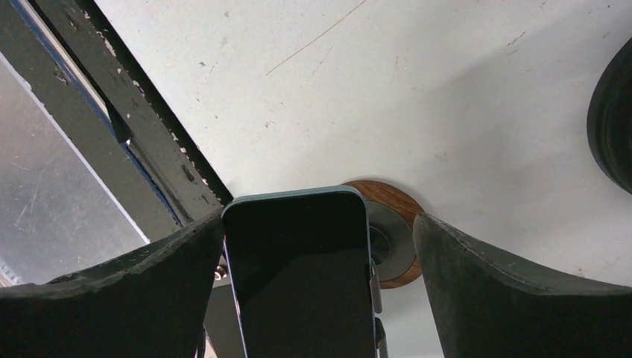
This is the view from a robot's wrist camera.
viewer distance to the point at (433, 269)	0.121 meters
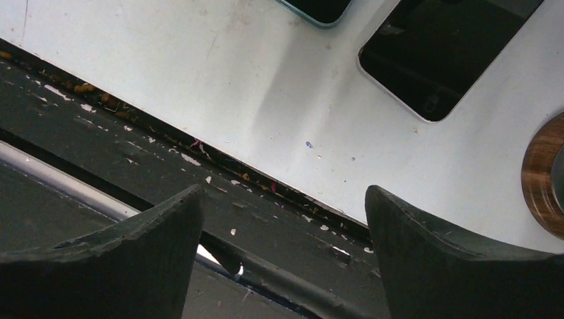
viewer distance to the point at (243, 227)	0.198 meters
